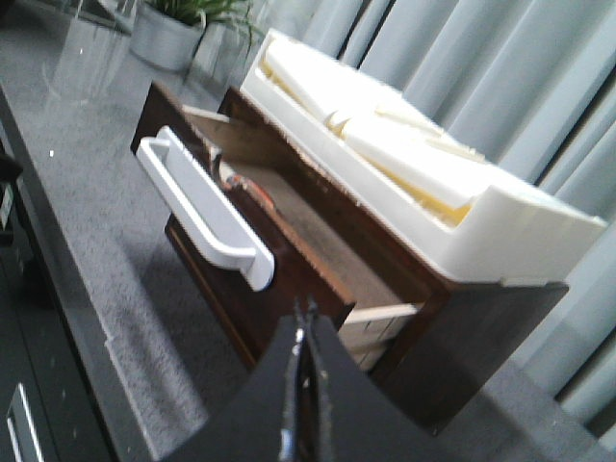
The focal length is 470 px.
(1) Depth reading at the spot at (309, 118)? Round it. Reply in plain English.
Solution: Looking through the camera, the spot at (309, 118) is about 44cm away.
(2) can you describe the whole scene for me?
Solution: a dark brown wooden box with an open drawer sits on a dark grey surface, seen at a tilt. the drawer has a chunky white handle on its front, and there are white blocky pieces with a bit of yellow on top of the box. a potted plant is in the background, with pale vertical panels or curtains off to the right.
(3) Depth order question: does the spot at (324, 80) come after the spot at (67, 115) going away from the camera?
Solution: No
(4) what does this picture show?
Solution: a tilted view of a brown wooden box with its white-handled drawer pulled open and white blocky pieces on top.
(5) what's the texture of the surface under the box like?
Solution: it's dark grey with a fine speckled look.
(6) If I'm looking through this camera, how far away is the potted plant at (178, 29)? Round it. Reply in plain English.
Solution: The potted plant at (178, 29) is at a depth of 122cm.
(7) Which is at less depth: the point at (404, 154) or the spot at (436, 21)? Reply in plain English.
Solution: Of the point at (404, 154) and the spot at (436, 21), the shallower in depth is the point at (404, 154).
